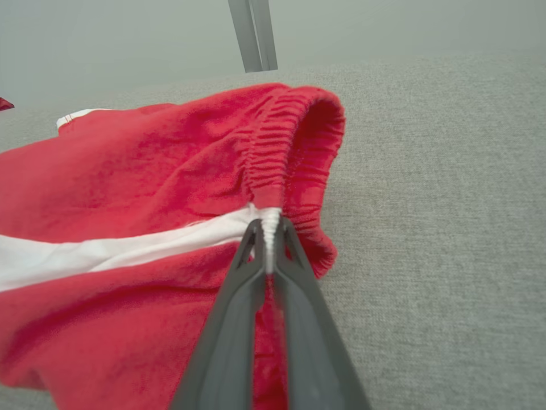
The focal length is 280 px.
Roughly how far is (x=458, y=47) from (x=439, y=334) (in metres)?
0.596

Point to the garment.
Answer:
[94,188]

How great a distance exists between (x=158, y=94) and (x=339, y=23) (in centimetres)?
38.6

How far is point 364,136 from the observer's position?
0.196m

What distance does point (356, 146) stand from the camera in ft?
0.625

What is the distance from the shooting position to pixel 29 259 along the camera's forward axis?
13.5 cm

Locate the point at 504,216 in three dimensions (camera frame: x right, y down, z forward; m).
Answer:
(0.114, 0.006, 0.142)

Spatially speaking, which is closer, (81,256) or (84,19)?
(81,256)

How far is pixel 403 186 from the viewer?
0.162m

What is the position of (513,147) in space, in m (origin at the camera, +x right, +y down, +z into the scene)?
(0.144, -0.034, 0.172)

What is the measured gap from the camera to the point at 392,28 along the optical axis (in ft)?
1.685

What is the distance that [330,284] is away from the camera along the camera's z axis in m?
0.131

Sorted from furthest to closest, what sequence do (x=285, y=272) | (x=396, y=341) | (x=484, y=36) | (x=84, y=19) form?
(x=84, y=19)
(x=484, y=36)
(x=396, y=341)
(x=285, y=272)

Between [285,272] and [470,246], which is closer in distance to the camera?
[285,272]

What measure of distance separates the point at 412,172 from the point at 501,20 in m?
0.532

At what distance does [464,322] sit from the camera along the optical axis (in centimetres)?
11.4

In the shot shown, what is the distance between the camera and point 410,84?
240 millimetres

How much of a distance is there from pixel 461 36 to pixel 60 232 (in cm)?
66.1
